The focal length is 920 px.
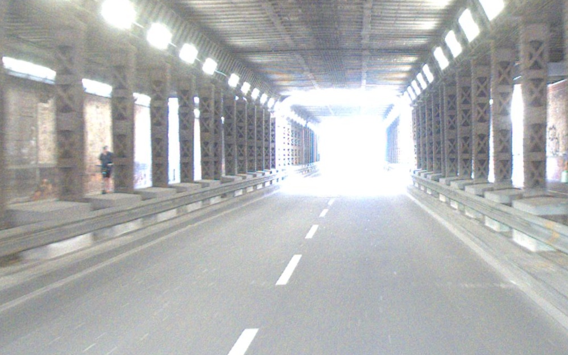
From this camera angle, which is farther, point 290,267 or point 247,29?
point 247,29

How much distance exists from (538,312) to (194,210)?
1571 cm

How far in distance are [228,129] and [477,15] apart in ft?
53.9

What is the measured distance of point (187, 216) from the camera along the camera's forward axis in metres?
22.4

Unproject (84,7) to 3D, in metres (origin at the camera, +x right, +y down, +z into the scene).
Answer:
(-3.41, -2.80, 16.17)

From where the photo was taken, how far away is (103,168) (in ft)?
130

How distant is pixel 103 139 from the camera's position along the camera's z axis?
40057 mm

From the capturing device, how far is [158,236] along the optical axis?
1779cm

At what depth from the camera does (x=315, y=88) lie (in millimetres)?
47139

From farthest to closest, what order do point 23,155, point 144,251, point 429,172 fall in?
point 429,172 → point 23,155 → point 144,251

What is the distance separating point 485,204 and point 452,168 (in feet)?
36.0

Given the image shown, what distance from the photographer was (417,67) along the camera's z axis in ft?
116

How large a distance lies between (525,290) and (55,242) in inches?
253

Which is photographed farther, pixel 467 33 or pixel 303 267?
pixel 467 33

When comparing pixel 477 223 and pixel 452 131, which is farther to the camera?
pixel 452 131

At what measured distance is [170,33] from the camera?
21436 mm

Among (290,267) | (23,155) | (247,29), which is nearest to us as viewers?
(290,267)

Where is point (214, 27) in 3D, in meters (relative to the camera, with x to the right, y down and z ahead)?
(-1.81, -3.72, 24.06)

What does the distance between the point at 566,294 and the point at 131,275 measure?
237 inches

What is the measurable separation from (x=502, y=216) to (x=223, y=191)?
47.0ft

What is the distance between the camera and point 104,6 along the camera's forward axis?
16.6 meters

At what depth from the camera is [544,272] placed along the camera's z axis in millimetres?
10567

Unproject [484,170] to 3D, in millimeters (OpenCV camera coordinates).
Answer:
(4852, -154, 21896)
